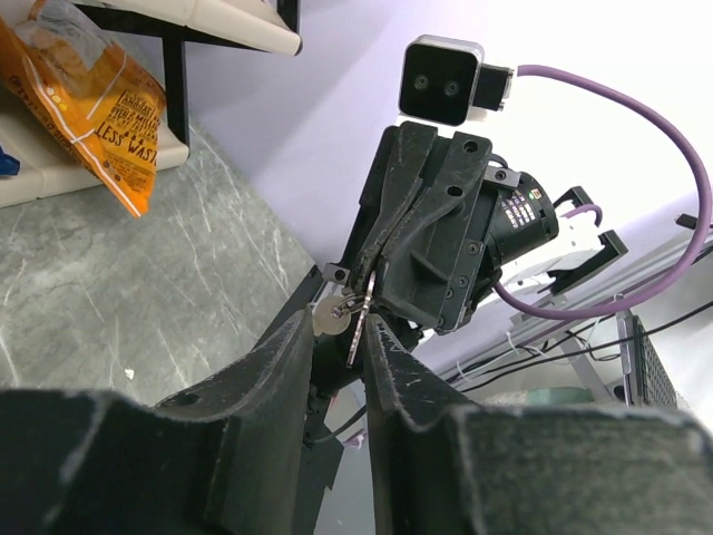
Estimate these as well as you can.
### What's the distance between the spot at (290,67) and the spot at (349,175) (cm)?
Straight line: 19.3 cm.

### What's the distance between the spot at (333,23) and the spot at (630,339) (cm)?
Straight line: 62.1 cm.

### What's the distance between the spot at (234,397) and the spot at (467,78) (cm)?
Straight line: 22.3 cm.

### Which object lies further away from the lens, the spot at (630,339) or the spot at (349,175)?
Looks like the spot at (349,175).

### I want to know how far the spot at (285,207) is from the camera. In cm, please.
I'd say 77.6 cm.

### quick q: the spot at (333,23) under 50 cm from the cam? Reply YES or NO.
NO.

### Please tell me the depth of the spot at (234,397) as seen from the camera. In cm, please.
Around 7.8 cm.

